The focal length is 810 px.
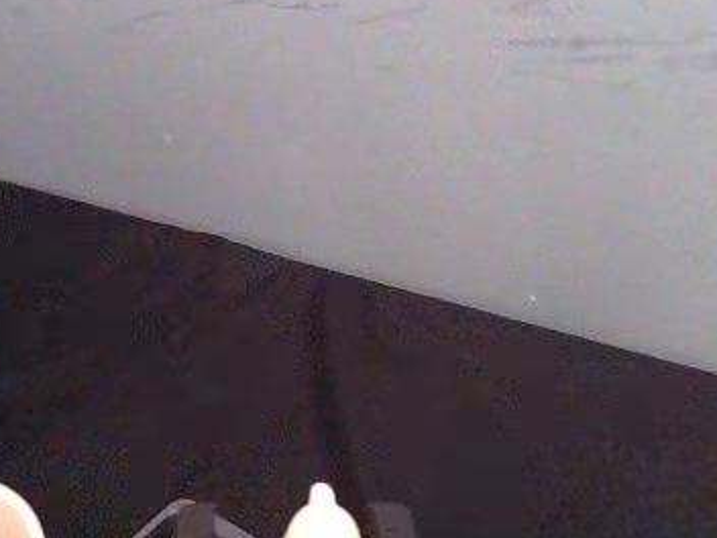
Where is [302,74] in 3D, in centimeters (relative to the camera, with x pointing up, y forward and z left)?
(11.7, 48.5, 3.4)

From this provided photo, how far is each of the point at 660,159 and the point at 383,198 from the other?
0.165 metres

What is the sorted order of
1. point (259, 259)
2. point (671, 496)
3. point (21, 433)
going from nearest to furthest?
point (671, 496) < point (21, 433) < point (259, 259)

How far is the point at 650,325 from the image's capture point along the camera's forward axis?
434 millimetres

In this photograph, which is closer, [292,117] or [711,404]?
[711,404]

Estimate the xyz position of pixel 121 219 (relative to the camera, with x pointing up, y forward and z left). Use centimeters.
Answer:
(4.2, 65.4, 19.9)

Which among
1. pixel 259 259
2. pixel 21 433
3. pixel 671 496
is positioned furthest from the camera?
pixel 259 259

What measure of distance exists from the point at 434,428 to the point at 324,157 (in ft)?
0.635

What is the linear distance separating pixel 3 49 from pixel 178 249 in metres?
0.256

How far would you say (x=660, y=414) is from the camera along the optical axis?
393 mm

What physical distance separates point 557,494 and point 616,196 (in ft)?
0.484

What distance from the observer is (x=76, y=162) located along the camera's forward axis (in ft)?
2.245

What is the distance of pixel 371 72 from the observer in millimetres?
456

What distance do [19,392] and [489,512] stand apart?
11.18 inches

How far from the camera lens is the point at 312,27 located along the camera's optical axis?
0.463 m

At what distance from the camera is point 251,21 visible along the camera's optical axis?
0.488m

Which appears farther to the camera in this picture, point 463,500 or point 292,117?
point 292,117

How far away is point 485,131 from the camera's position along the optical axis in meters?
0.433

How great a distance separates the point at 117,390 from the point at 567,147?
0.278 metres

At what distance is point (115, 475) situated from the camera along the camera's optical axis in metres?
0.392

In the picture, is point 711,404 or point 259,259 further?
point 259,259

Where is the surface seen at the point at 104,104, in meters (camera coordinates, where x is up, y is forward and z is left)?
(0.130, 0.617, 0.200)

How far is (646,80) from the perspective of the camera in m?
0.373
